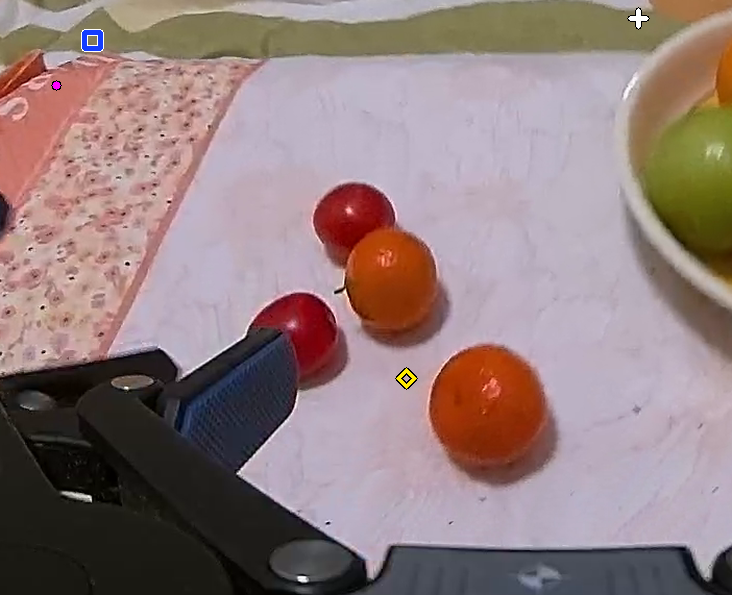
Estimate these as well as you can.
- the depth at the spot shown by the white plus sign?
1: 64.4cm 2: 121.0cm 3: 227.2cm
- 1: 64.4cm
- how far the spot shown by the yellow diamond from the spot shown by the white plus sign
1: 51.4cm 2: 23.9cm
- 1: 51.4cm
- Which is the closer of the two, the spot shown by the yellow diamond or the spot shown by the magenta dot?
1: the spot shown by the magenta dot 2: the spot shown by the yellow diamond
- 2: the spot shown by the yellow diamond
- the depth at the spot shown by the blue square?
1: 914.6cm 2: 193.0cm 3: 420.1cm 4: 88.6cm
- 4: 88.6cm
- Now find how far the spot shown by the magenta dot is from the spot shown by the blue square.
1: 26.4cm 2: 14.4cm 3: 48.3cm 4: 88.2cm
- 3: 48.3cm
